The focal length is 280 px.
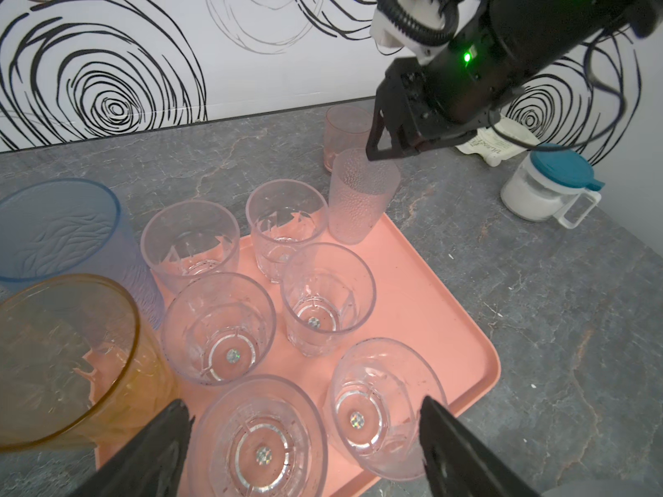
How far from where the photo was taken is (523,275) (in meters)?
0.416

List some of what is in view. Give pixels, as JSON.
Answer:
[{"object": "blue glass", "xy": [52, 232]}, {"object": "dimpled glass", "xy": [361, 197]}, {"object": "amber glass", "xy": [42, 362]}]

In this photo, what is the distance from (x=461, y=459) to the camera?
0.236 feet

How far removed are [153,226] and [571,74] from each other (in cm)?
75.7

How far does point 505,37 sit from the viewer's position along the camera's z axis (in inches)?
7.29

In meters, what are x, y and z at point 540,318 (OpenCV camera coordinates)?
(0.263, 0.083, 0.380)

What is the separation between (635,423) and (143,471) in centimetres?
46.6

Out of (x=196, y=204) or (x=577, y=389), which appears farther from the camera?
(x=577, y=389)

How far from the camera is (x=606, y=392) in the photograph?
33.9cm

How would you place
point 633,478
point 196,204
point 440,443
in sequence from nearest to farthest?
point 440,443
point 196,204
point 633,478

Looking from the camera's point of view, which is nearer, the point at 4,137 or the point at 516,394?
the point at 516,394

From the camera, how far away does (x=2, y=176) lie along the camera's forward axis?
344 mm

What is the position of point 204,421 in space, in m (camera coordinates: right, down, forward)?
(-0.082, 0.103, 0.169)

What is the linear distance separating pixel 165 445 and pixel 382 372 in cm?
21.0

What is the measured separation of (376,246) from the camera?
393 millimetres

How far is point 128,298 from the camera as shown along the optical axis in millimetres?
150

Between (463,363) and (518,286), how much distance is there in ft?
0.495

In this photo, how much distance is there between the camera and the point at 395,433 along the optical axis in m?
0.248
